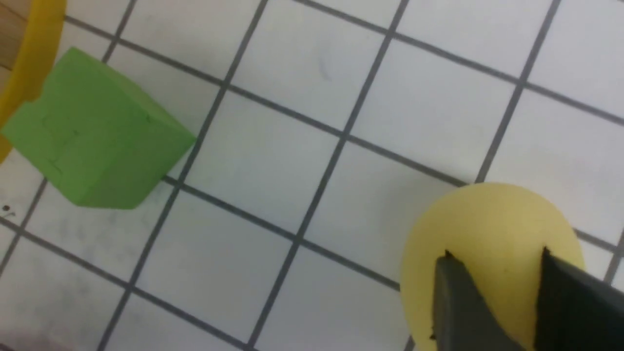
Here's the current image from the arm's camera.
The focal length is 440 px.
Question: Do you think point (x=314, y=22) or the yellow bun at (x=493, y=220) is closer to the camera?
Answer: The yellow bun at (x=493, y=220)

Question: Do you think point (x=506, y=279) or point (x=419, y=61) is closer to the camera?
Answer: Point (x=506, y=279)

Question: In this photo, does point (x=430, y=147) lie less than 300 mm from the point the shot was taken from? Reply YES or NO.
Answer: YES

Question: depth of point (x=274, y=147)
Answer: 165 mm

